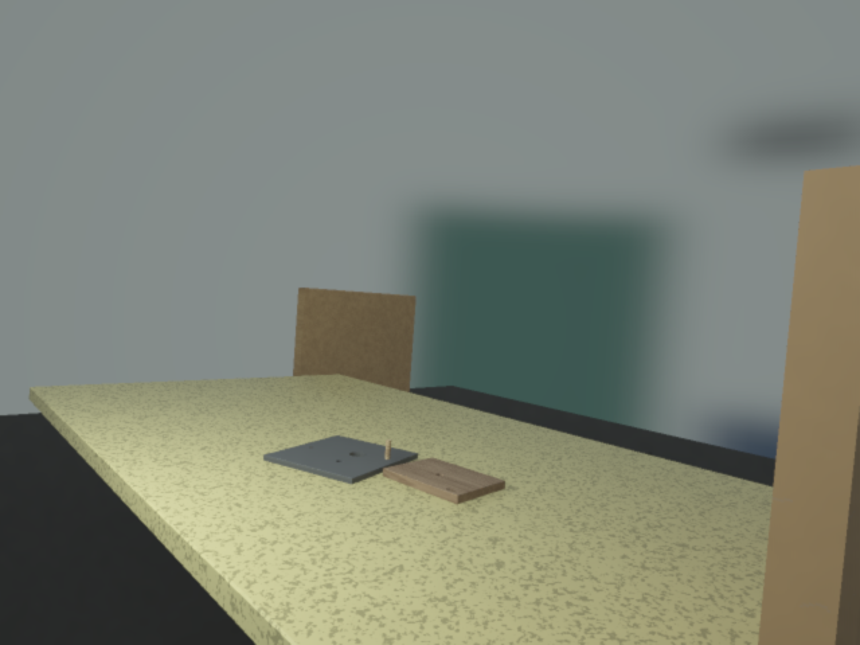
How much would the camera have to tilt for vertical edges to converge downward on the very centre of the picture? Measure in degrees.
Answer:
88
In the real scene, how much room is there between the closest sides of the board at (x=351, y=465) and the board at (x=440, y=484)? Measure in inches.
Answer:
0.4
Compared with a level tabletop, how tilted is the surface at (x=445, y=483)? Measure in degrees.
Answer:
1
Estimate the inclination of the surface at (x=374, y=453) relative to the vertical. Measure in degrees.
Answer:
90
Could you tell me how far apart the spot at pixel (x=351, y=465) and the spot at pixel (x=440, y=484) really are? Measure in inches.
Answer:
5.6
